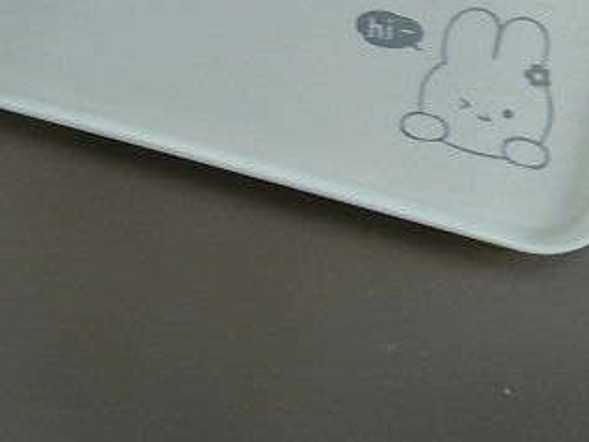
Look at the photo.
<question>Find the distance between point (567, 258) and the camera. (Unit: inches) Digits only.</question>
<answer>13.9</answer>
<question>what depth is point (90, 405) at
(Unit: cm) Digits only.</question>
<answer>34.6</answer>
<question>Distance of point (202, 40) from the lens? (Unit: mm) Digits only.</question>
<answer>369</answer>
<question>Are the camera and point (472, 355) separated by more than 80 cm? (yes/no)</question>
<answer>no</answer>
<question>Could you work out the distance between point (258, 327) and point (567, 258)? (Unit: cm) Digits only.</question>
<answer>12.6</answer>
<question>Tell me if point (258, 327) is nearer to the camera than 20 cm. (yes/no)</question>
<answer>no</answer>
